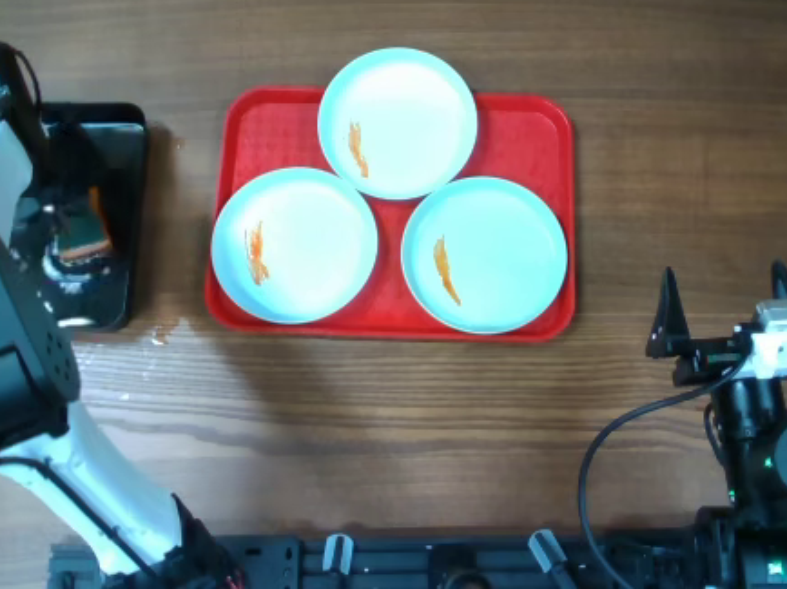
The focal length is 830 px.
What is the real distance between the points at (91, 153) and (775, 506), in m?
0.706
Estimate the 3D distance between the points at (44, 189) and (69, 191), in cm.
4.7
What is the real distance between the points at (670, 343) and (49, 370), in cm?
46.9
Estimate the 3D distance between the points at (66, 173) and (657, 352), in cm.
58.3
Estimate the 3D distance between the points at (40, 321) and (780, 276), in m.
0.596
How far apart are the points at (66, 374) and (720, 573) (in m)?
0.503
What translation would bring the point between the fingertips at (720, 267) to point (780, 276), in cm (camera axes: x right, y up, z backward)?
4.8, -0.8, 1.3
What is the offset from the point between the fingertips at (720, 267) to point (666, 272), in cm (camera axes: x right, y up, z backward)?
-5.2, -0.5, 1.0
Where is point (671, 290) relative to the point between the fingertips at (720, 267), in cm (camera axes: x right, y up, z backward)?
-5.2, -2.0, 2.6
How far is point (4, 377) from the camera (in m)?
0.495
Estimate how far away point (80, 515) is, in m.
0.598
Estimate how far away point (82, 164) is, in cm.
84.4
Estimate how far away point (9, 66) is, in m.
0.747
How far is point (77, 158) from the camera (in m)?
0.844
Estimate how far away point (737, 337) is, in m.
0.685
